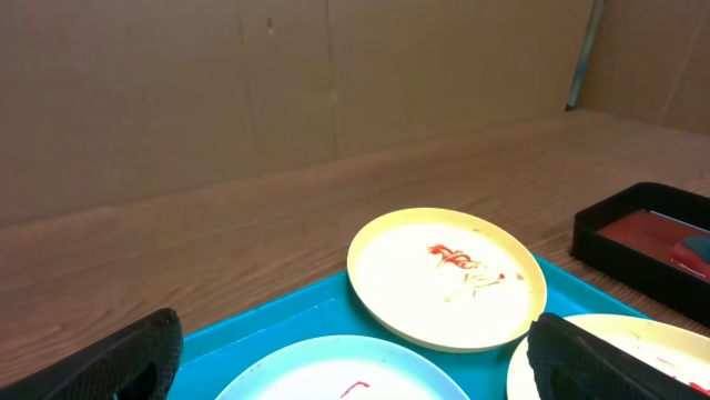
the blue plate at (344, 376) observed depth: 27 centimeters
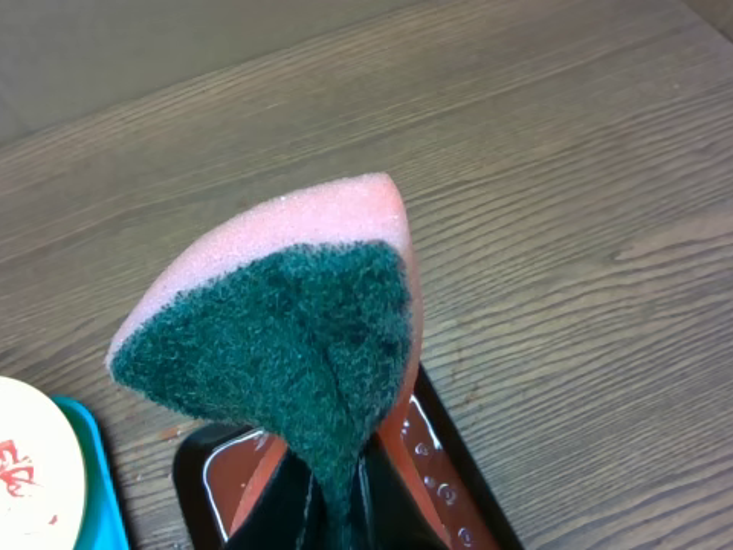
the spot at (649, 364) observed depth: 39 centimeters
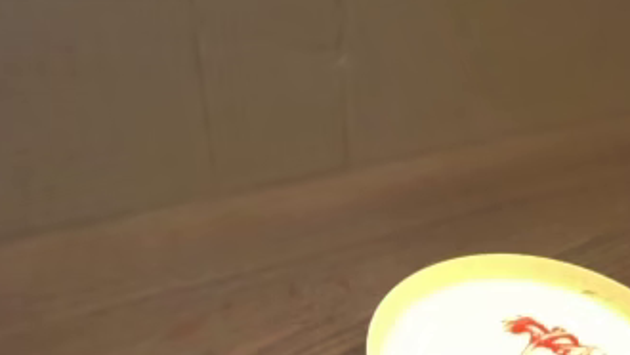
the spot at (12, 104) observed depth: 56 centimeters
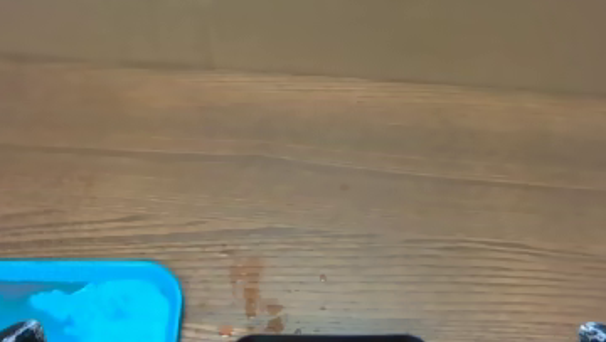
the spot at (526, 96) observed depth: 75 centimeters
